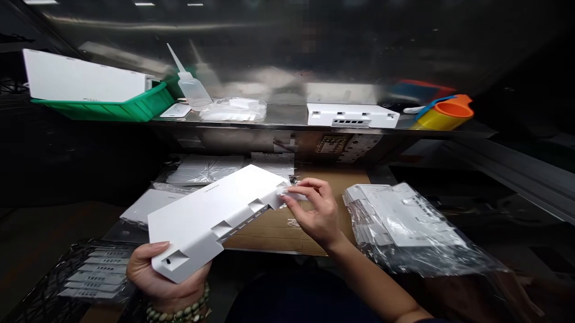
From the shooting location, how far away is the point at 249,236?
49.4cm

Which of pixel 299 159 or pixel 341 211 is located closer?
pixel 341 211

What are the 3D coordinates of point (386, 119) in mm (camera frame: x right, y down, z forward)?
(250, -142, 366)

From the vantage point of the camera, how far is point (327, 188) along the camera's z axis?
0.234 meters

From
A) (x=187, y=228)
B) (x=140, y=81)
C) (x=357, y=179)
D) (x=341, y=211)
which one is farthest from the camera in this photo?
(x=357, y=179)

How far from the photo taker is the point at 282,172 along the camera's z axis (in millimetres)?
680

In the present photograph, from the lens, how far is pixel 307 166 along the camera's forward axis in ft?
2.549

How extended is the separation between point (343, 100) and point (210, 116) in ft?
1.335

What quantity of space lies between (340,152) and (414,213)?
1.314ft

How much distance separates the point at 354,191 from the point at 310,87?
497mm

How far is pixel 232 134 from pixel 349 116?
0.677 metres

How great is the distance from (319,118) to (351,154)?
1.379 ft

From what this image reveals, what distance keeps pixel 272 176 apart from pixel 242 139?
60.4 cm

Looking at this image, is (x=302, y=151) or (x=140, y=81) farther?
(x=302, y=151)

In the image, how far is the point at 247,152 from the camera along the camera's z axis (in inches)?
29.30

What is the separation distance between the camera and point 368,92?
44.1 cm

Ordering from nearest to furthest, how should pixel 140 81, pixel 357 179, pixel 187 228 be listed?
pixel 187 228
pixel 140 81
pixel 357 179

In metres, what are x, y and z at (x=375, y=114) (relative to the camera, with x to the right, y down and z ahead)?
(0.224, -0.160, 0.367)

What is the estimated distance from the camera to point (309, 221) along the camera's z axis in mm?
220

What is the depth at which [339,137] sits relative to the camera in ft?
1.961

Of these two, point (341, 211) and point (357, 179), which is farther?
point (357, 179)

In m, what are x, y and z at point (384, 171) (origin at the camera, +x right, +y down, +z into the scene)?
(0.511, 0.070, 0.760)

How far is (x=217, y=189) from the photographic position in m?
0.286
